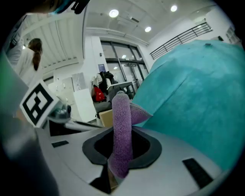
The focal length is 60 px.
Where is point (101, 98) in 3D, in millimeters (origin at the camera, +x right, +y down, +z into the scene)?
(-736, 50, 1819)

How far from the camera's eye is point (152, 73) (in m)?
0.21

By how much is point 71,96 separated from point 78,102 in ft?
1.13

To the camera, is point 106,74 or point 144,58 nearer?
point 106,74

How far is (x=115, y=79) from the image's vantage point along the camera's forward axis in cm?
231.5

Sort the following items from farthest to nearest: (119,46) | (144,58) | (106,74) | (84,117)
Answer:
(144,58), (119,46), (106,74), (84,117)

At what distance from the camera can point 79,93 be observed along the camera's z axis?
153.6 cm

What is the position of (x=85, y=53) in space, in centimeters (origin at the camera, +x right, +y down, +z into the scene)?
(-183.8, -210.4, 208.2)

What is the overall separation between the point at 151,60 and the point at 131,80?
3.35 m

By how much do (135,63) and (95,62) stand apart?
284.7 cm

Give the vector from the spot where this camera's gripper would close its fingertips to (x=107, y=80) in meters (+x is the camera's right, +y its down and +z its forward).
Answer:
(-0.590, -0.669, 1.966)

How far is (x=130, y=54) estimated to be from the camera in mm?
3907

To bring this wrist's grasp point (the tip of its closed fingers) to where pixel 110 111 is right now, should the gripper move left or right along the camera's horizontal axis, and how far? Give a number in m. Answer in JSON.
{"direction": "left", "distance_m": 0.213}

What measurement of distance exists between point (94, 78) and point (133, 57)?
12.261ft

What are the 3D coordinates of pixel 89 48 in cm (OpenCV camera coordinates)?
(-178.1, -249.6, 216.7)

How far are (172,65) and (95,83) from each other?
2.28 m

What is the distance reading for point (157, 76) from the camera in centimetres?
17.7

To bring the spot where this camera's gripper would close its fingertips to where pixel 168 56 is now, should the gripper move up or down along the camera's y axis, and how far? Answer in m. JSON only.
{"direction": "up", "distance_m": 0.224}

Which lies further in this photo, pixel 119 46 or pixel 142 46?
pixel 142 46

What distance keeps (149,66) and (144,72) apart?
73.5cm

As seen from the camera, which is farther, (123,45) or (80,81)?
(123,45)

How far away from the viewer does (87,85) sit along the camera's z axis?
2052 mm

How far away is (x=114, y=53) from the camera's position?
3.25 meters

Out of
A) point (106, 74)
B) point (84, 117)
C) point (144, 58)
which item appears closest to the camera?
point (84, 117)

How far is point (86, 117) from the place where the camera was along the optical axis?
1.54 m

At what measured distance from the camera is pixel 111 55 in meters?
3.14

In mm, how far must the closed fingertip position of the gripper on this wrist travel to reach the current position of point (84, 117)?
1935
